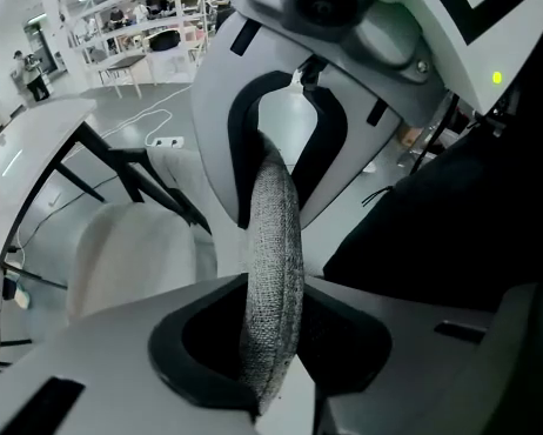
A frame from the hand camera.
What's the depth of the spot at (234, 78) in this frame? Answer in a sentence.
The spot at (234, 78) sits about 91 millimetres away.
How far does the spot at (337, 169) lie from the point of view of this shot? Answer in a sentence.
The depth is 114 millimetres.
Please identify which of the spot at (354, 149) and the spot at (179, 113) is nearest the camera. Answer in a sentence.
That's the spot at (354, 149).
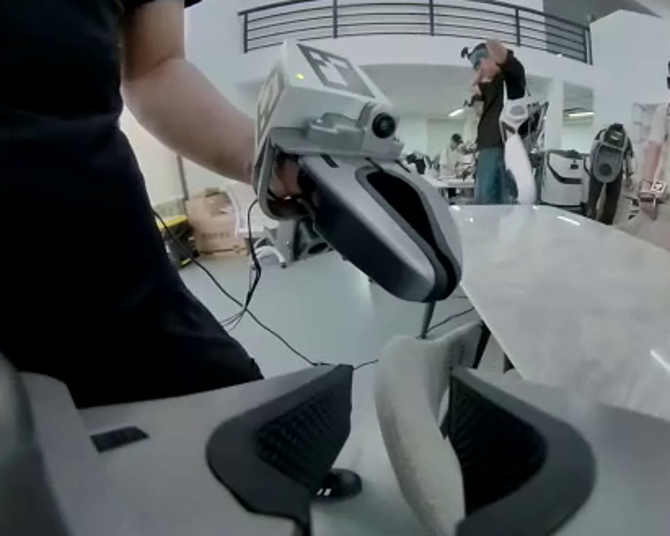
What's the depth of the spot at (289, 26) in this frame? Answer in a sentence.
The spot at (289, 26) sits about 3088 millimetres away.
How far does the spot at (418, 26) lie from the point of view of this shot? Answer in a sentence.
The depth is 2685 millimetres.
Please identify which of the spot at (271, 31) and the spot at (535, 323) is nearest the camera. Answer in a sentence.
That's the spot at (535, 323).
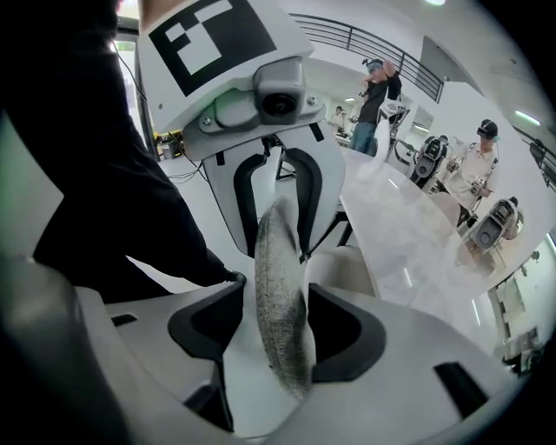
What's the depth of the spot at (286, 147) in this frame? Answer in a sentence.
The spot at (286, 147) sits about 112 millimetres away.
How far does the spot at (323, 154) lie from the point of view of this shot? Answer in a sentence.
The depth is 112 millimetres.
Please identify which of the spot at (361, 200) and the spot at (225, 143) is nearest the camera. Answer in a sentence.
That's the spot at (225, 143).
